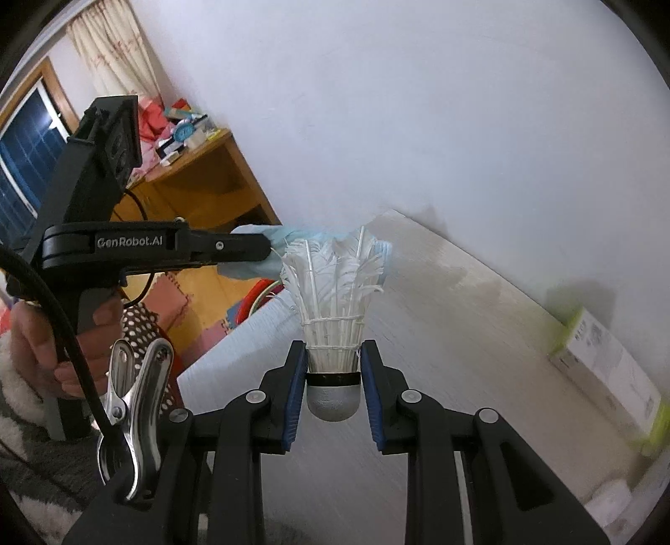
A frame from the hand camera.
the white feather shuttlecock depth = 11.3 centimeters.
